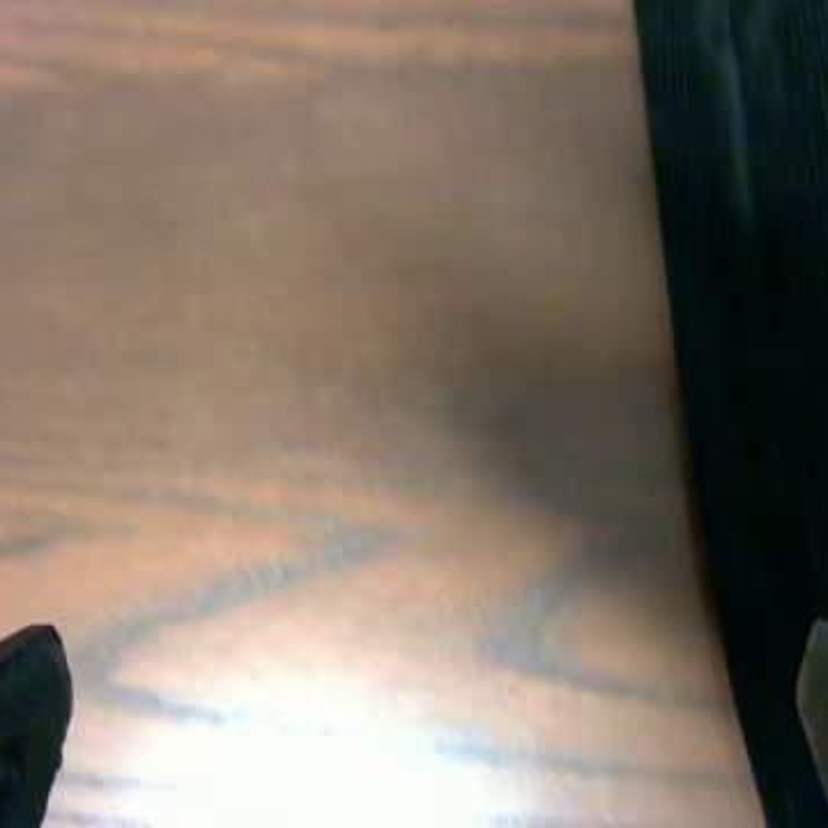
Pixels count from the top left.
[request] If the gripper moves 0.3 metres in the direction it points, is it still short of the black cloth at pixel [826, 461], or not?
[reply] No.
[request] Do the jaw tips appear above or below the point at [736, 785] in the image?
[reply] Above.
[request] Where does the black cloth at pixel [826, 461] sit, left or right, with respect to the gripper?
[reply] Right.
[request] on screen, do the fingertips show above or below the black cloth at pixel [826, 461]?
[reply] Below.
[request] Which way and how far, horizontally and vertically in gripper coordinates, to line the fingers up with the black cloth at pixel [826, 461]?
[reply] Right 0.129 metres, down 0.044 metres.
